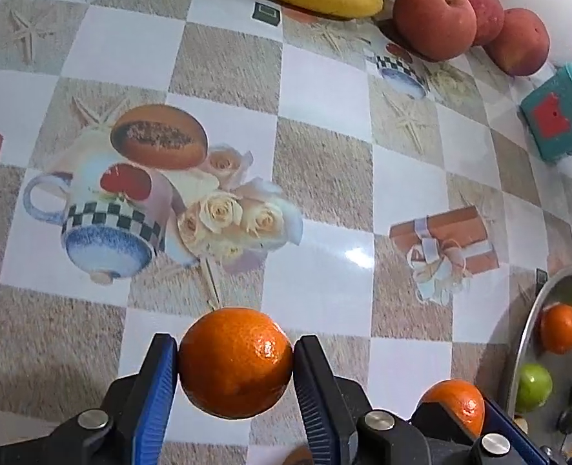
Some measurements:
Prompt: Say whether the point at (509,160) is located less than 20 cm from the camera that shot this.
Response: No.

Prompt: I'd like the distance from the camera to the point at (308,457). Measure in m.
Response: 0.18 m.

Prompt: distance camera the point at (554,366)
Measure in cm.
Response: 28 cm.

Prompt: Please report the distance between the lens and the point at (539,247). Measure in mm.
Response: 302 mm.

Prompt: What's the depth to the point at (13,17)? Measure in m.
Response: 0.19 m.

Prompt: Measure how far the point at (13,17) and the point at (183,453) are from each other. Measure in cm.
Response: 28 cm.

